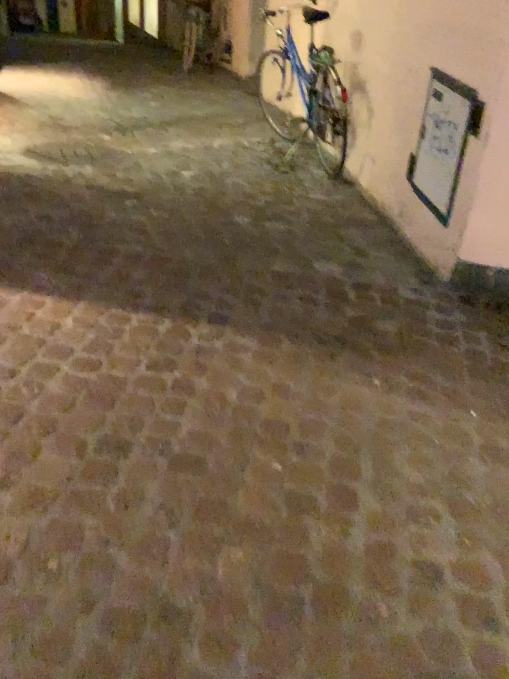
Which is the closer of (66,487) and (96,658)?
(96,658)

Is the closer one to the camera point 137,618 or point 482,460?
point 137,618

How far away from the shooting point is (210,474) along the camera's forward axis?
74.2 inches

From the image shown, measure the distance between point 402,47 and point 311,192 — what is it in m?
0.99

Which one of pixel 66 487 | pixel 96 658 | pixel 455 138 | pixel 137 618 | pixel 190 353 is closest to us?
pixel 96 658

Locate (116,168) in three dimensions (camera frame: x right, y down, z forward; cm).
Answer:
(-85, -105, 437)

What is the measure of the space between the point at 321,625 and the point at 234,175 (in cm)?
340

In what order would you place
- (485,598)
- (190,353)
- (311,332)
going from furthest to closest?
(311,332) → (190,353) → (485,598)

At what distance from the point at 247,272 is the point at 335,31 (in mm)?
2682

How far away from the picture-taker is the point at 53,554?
5.19 feet

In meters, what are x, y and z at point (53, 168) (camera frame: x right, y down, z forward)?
(-1.20, -1.02, 4.24)

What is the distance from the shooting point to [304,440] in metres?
2.05

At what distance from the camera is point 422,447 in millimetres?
2081

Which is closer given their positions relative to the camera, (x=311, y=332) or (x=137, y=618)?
(x=137, y=618)

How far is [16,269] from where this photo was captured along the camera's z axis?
9.26ft

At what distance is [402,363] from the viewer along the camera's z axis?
8.10 feet

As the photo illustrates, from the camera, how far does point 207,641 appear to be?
4.74ft

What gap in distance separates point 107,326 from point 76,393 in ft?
1.38

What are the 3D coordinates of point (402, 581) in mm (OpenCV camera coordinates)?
(341, 558, 1641)

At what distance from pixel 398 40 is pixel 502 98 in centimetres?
115

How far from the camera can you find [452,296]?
2.96 meters

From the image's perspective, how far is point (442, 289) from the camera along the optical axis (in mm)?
3016

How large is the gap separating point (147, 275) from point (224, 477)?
4.04 ft
